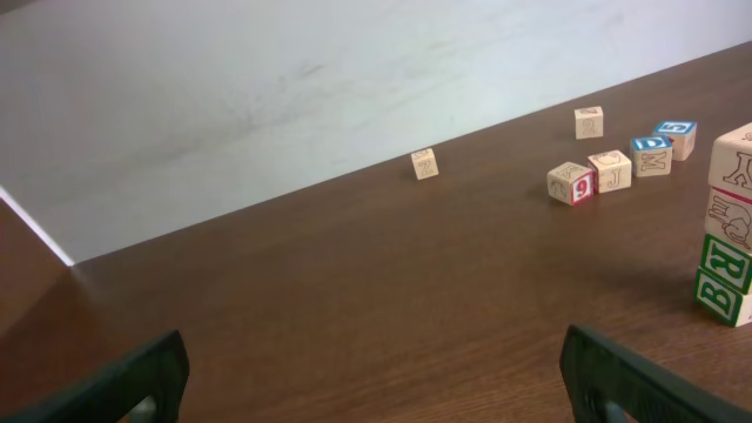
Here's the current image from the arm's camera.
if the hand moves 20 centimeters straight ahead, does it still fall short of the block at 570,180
Yes

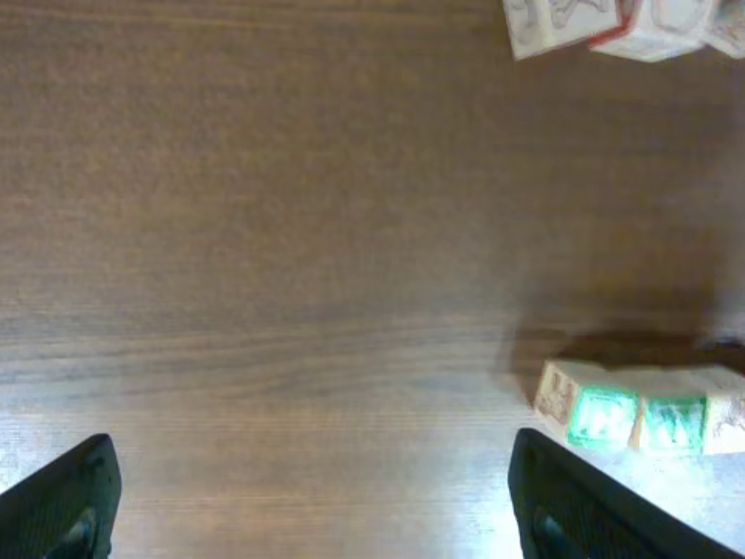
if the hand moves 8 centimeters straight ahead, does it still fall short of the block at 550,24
Yes

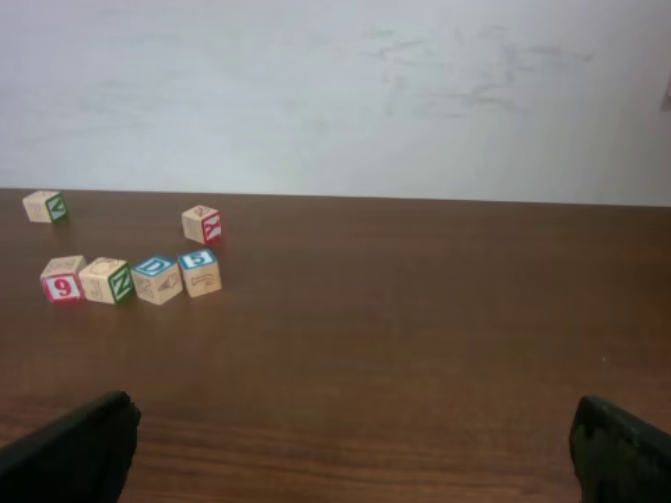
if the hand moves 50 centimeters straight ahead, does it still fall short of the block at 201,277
No

